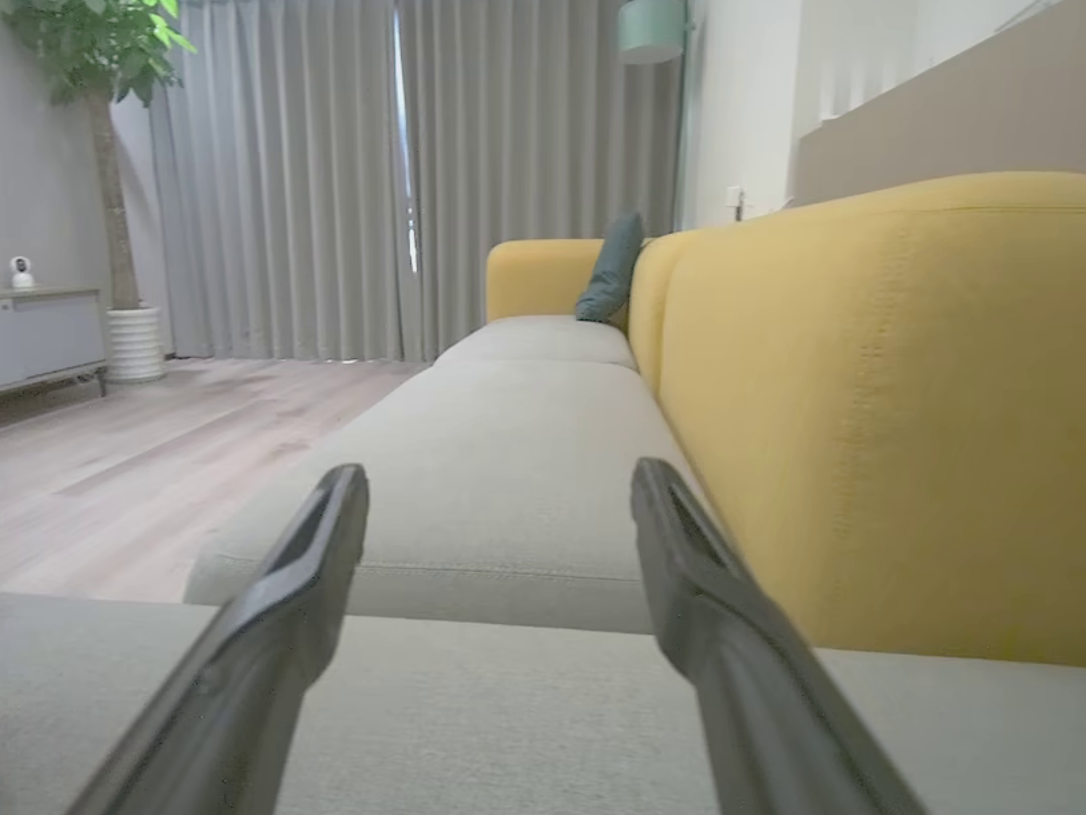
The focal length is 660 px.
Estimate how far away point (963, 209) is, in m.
0.461
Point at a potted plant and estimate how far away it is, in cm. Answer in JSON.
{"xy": [96, 30], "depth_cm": 289.0}
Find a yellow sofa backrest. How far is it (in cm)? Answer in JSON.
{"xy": [958, 402], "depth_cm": 46.0}
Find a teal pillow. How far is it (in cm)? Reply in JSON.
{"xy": [617, 262], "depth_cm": 236.9}
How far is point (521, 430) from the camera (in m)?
0.929
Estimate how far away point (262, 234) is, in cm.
389.6
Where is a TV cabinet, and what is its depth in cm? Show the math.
Pixel: (2, 337)
Edges: (9, 291), (26, 385)
Size in the image = √((26 − 9)² + (385 − 291)²) = 96 px
Real size ≈ 36.3 cm
Depth = focal length × real size ÷ size in the image = 660 × 36.3 ÷ 96 = 249.6 cm
